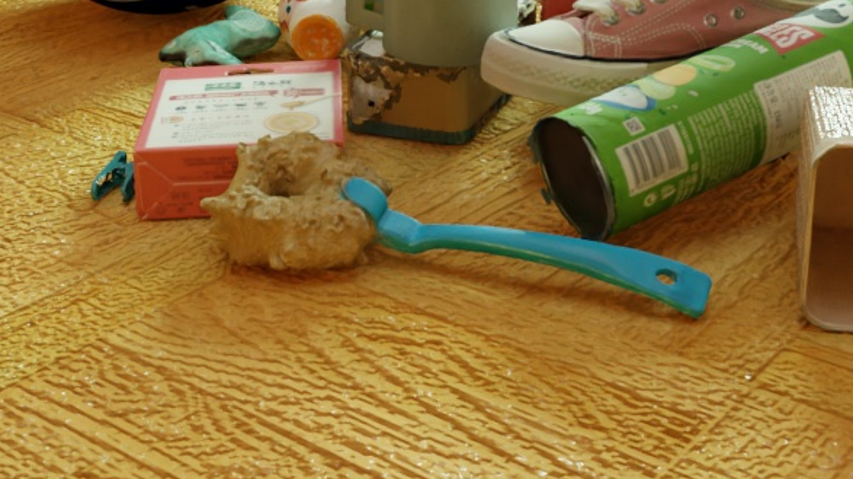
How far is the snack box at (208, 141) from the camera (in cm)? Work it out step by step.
Endpoints: (136, 140), (345, 139)
Physical size ≈ 12.1 cm
Apparent size = √((345 − 136)² + (140 − 139)²) = 209 px
Focal length ≈ 1330 px
Depth = focal length × physical size ÷ apparent size = 1330 × 12.1 ÷ 209 = 77.0 cm
